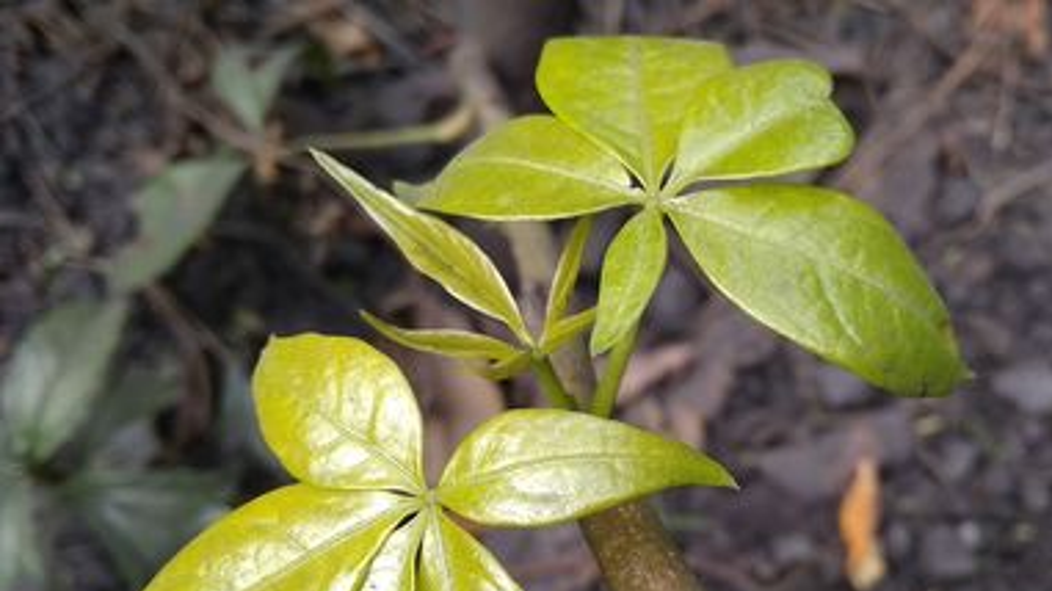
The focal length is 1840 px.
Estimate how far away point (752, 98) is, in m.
0.402
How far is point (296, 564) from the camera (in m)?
0.369
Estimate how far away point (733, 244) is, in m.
0.386
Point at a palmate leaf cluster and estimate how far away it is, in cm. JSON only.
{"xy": [528, 462], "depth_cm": 36.6}
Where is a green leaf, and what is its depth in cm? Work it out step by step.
Pixel: (824, 280)
Endpoints: (691, 194), (965, 371)
Size in pixels = √((965 - 691)² + (371 - 194)²) = 326 px
True size ≈ 6.8 cm
Depth = focal length × true size / size in pixels = 1840 × 6.8 / 326 = 38.4 cm
